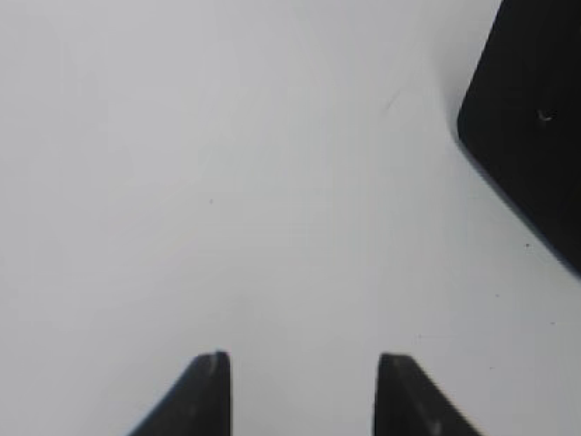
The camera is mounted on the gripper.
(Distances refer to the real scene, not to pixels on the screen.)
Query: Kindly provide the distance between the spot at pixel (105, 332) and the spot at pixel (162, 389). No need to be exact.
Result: Estimated: 5 cm.
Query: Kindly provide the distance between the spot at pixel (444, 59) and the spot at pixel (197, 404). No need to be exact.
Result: Estimated: 50 cm.
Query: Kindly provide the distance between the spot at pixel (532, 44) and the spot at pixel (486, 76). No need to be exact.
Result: Estimated: 5 cm.
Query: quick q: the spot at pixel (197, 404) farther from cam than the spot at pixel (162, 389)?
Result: no
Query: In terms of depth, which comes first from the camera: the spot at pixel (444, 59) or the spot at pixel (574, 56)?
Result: The nearer one is the spot at pixel (574, 56).
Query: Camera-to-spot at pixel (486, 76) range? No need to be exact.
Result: Approximately 45 cm.
